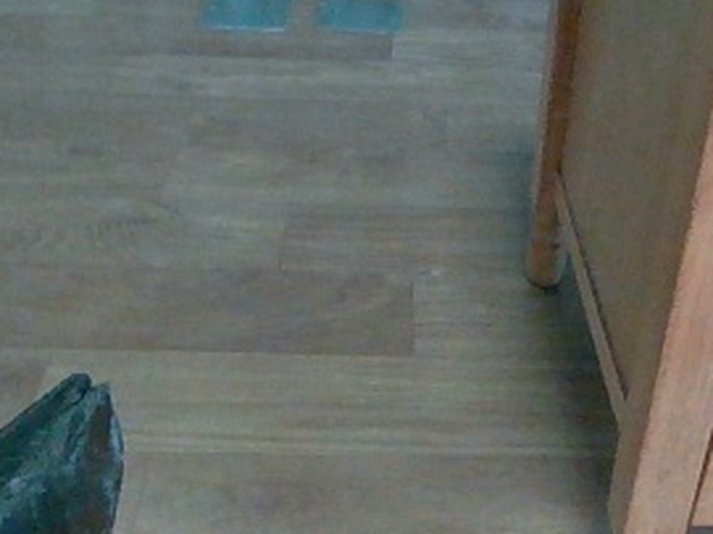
Input: Between point (361, 480) and point (6, 109), which is at greater depth?
Output: point (6, 109)
Input: I want to know how far point (701, 151) is from the camera.
Output: roughly 45.4 cm
Input: distance camera point (711, 303)
Output: roughly 49.9 cm
